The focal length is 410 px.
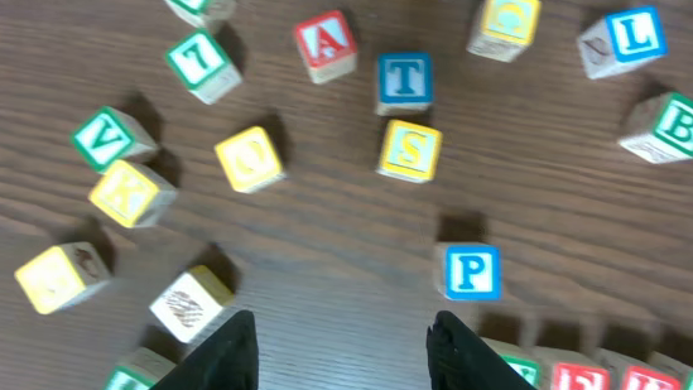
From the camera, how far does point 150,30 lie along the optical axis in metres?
0.270

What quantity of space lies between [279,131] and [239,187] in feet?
0.169

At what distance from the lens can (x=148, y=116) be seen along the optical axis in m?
0.268

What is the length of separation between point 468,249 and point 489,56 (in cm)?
12.9

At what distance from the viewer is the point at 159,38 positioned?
270 mm

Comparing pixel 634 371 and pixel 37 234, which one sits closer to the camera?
pixel 634 371

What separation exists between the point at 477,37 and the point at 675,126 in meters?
0.127

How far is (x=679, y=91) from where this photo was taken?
0.272 meters

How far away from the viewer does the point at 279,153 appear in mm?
268

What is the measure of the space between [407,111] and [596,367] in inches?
7.29

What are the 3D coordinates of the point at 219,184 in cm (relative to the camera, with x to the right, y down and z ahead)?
(-8.3, -0.7, 26.7)

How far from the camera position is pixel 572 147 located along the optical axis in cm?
27.0

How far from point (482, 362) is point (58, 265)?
251 mm

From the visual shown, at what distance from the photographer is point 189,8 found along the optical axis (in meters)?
0.241

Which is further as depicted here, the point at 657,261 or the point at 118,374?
the point at 657,261

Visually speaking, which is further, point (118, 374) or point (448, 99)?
point (448, 99)

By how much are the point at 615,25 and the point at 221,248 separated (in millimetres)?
277

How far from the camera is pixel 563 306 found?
266 millimetres

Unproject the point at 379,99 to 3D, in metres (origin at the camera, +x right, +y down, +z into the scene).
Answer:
(0.020, -0.058, 0.246)

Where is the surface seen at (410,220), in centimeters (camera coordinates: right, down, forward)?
(4.1, 1.6, 26.7)

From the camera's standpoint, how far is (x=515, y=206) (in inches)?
10.55
